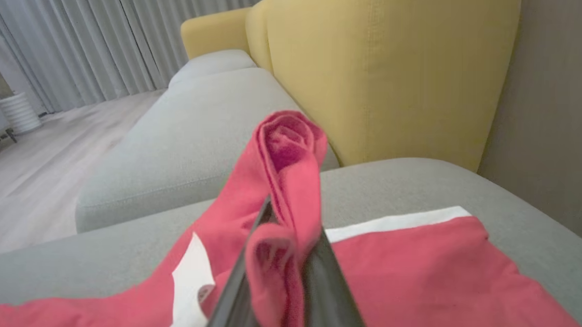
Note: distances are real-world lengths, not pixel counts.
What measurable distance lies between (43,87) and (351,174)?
4067 mm

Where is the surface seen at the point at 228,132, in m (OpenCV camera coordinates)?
(-0.145, -0.072, 0.596)

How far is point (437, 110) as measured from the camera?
465 millimetres

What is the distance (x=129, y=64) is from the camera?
3.040 meters

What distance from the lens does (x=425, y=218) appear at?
215 mm

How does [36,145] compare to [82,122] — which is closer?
[36,145]

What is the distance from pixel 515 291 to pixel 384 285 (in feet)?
0.296

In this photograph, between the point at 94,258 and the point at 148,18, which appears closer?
the point at 94,258

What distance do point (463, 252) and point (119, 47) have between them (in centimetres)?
375.8

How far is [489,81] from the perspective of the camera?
0.460 m

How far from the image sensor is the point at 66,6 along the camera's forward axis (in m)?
2.669

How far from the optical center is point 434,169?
37.6 cm

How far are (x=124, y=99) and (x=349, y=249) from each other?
353.5 centimetres

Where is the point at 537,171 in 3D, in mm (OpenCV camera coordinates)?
(446, 15, 457)

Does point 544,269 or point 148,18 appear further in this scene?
point 148,18

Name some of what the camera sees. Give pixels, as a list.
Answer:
- white band (399, 223)
- garment (290, 147)

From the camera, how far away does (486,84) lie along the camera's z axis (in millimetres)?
461

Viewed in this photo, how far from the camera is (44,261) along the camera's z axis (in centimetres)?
28.8
